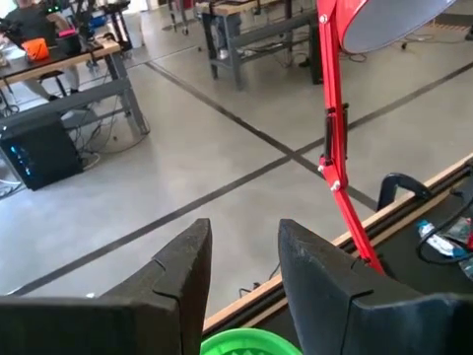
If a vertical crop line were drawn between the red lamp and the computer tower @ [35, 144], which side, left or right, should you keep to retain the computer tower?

left

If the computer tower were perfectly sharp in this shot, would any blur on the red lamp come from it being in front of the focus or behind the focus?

in front of the focus

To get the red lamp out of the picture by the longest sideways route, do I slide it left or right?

left

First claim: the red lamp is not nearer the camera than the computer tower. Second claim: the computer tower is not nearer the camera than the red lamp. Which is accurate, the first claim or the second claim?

the second claim

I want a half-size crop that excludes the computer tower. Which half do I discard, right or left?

left

